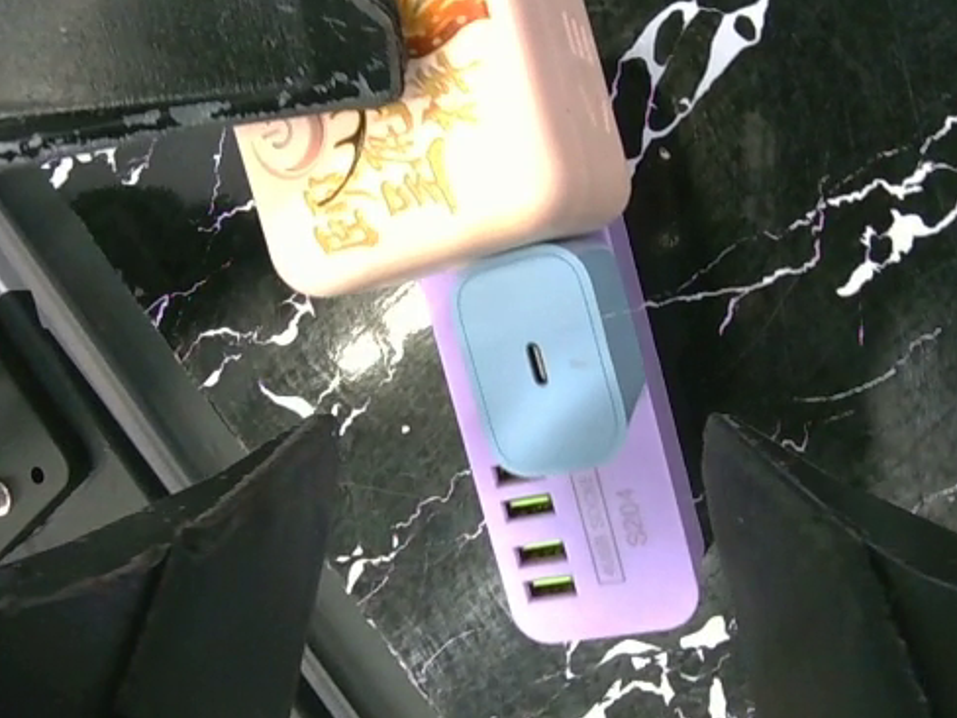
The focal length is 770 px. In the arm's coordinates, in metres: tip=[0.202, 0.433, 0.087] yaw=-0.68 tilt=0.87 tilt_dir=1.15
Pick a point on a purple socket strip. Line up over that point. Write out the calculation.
Purple socket strip: at (601, 565)
Where the gripper would land: (528, 428)
Offset right in the picture ≈ 0.007 m
Offset up in the picture ≈ -0.041 m
Picture right, in the arm's axes = (cos(yaw), sin(yaw)) = (cos(-0.68), sin(-0.68)) = (0.778, -0.629)
Picture up, in the arm's axes = (-sin(yaw), cos(yaw)) = (0.629, 0.778)
Move = offset right × picture right + offset up × picture up = 0.007 × (0.778, -0.629) + (-0.041) × (0.629, 0.778) = (-0.020, -0.036) m
Goal = tip + move = (0.202, 0.433) + (-0.020, -0.036) = (0.182, 0.397) m
Length of the move = √((-0.020)² + (-0.036)²) = 0.041 m
Lined up before the move (within 0.02 m)? 0.041 ≥ 0.02, so no
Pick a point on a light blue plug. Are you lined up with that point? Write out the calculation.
Light blue plug: at (544, 316)
Where the gripper would land: (528, 428)
Offset right in the picture ≈ 0.005 m
Offset up in the picture ≈ 0.023 m
Picture right, in the arm's axes = (cos(yaw), sin(yaw)) = (cos(-0.68), sin(-0.68)) = (0.778, -0.629)
Picture up, in the arm's axes = (-sin(yaw), cos(yaw)) = (0.629, 0.778)
Move = offset right × picture right + offset up × picture up = 0.005 × (0.778, -0.629) + 0.023 × (0.629, 0.778) = (0.018, 0.015) m
Goal = tip + move = (0.202, 0.433) + (0.018, 0.015) = (0.220, 0.448) m
Length of the move = √(0.018² + 0.015²) = 0.023 m
Lined up (within 0.02 m)? 0.023 ≥ 0.02, so no
